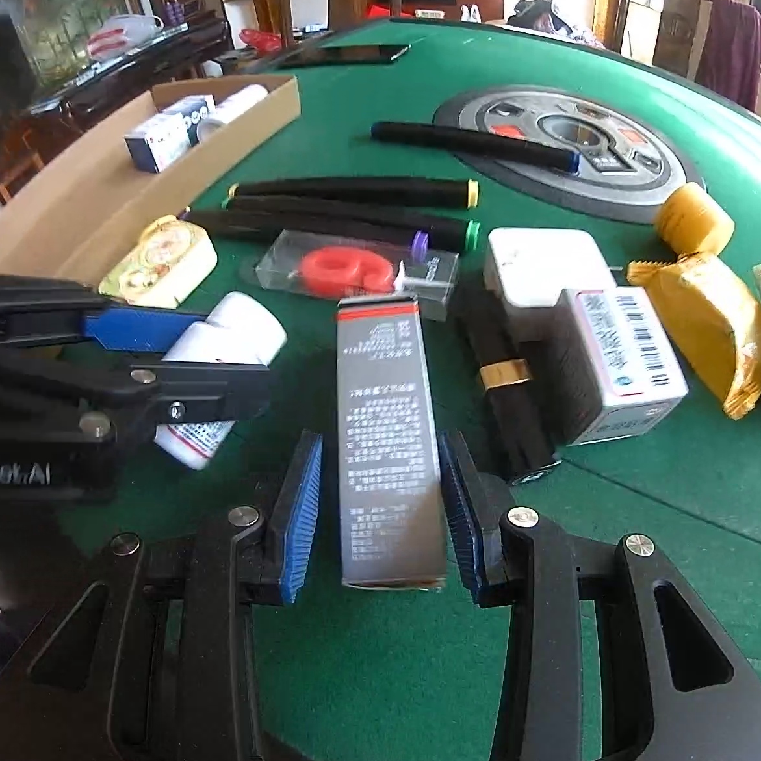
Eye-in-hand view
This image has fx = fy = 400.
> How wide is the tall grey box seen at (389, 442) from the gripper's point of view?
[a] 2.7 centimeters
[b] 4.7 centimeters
a
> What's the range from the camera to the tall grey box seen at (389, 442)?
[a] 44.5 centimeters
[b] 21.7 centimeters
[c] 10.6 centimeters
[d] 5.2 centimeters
c
